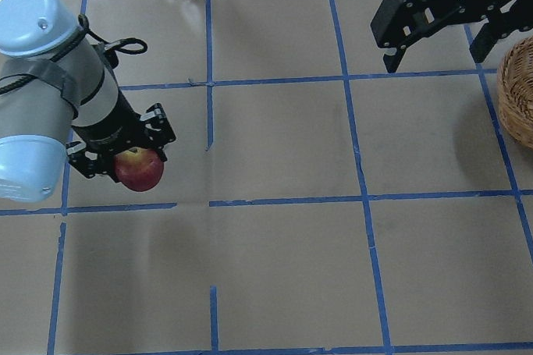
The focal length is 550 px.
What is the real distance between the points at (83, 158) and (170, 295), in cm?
25.0
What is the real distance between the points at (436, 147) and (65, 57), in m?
0.649
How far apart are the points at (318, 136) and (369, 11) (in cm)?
30.1
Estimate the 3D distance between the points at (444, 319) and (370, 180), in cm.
24.1
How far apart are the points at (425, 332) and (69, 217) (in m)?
0.573
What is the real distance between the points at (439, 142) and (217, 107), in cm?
37.8
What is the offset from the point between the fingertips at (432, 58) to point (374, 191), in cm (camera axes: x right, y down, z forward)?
4.1, 12.4, 31.5
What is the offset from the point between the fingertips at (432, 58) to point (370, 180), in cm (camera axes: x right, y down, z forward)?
3.8, 10.6, 32.5
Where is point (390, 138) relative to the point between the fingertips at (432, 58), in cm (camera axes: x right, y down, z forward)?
8.0, 3.4, 35.2
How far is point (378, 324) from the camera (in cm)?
79.2
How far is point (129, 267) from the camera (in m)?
0.846
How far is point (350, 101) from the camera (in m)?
0.949
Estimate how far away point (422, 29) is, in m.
0.492
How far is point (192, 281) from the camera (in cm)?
83.2
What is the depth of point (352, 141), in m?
0.913
